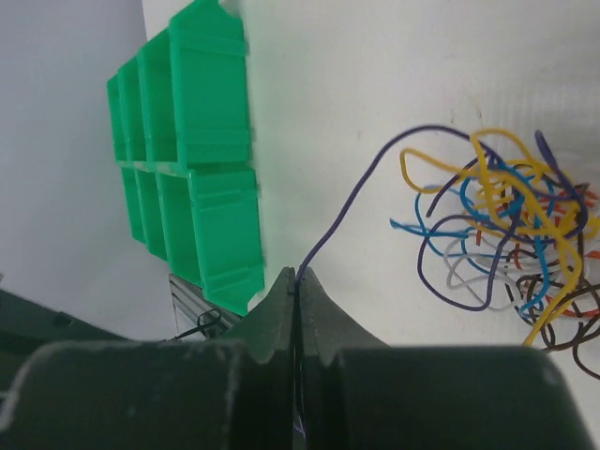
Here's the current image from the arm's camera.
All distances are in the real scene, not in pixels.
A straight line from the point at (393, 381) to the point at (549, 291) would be 19.8 cm long.
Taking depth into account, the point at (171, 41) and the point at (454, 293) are 32.1 cm apart.
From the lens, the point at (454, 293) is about 23.6 cm away.
